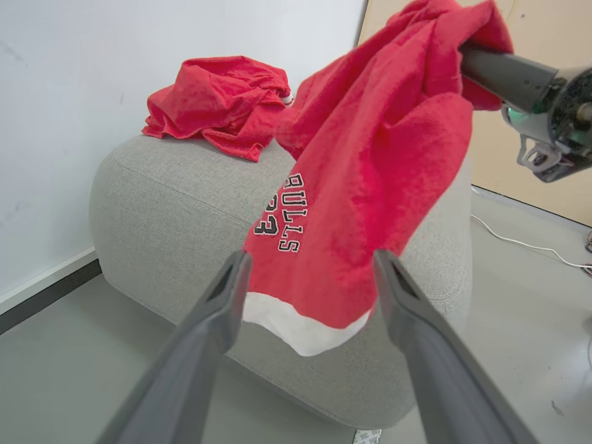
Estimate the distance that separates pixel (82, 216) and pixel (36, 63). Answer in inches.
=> 10.5
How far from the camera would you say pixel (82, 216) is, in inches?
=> 22.8
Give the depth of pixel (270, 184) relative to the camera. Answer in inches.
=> 15.4
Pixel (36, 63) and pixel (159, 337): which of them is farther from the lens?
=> pixel (159, 337)
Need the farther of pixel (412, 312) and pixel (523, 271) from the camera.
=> pixel (523, 271)
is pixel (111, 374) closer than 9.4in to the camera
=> No.
